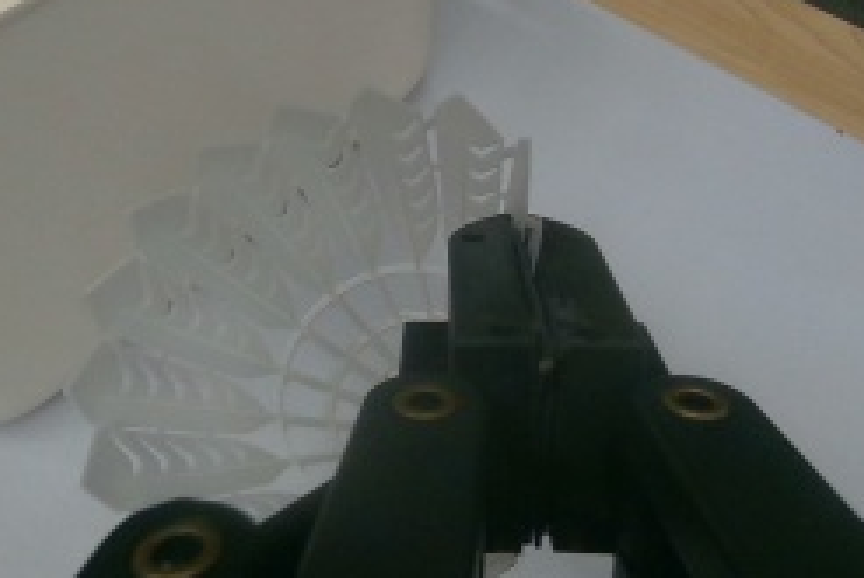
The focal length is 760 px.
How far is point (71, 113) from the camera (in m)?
0.190
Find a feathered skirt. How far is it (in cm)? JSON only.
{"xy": [278, 313], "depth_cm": 16.5}
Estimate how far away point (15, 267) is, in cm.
20.8
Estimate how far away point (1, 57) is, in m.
0.165
